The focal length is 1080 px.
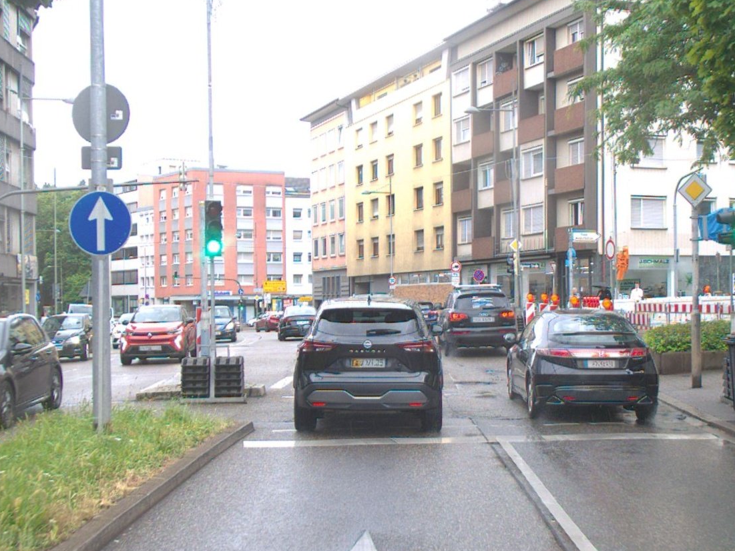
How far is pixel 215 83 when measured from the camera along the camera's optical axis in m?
17.3

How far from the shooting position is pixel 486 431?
13124mm

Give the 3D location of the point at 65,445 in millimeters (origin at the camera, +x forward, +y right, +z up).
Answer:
(9324, -2608, -1398)

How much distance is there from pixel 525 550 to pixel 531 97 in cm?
5473

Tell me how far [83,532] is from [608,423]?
8.82 m

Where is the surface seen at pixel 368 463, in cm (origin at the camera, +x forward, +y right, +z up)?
(1068, 1, -179)

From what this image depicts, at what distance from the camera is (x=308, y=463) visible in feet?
34.2

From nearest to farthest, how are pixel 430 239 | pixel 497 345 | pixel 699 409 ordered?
pixel 699 409 → pixel 497 345 → pixel 430 239

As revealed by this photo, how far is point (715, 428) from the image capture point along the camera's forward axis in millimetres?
13481

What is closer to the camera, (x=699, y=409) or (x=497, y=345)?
(x=699, y=409)

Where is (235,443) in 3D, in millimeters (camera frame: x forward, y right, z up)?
(11810, -1443, -1767)

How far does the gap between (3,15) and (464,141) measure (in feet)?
200

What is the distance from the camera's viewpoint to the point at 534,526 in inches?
299

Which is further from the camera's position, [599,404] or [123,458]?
[599,404]

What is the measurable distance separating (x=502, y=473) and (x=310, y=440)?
3013 mm

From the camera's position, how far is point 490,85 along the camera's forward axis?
63858 millimetres

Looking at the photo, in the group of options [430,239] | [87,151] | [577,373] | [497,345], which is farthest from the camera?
[430,239]

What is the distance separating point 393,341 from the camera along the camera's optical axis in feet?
40.6

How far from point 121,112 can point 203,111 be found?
626cm

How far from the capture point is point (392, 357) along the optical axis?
12.3m

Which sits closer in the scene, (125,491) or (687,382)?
(125,491)

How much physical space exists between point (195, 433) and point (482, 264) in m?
55.2

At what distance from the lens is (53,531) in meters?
6.42
